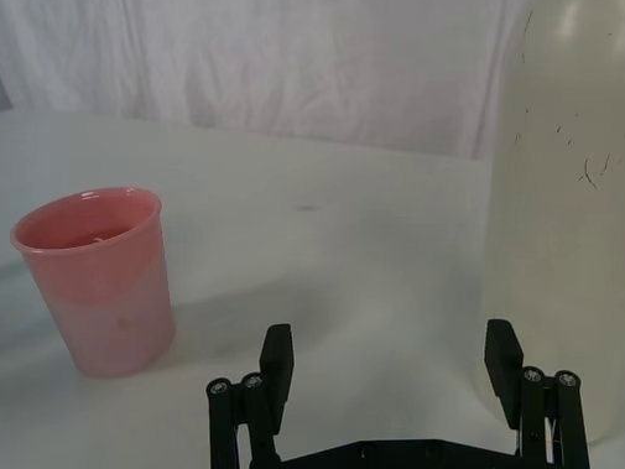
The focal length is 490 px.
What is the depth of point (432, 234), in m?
0.385
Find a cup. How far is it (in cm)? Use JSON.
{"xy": [89, 245], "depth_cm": 21.8}
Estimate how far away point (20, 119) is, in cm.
72.9
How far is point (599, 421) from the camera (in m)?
0.208
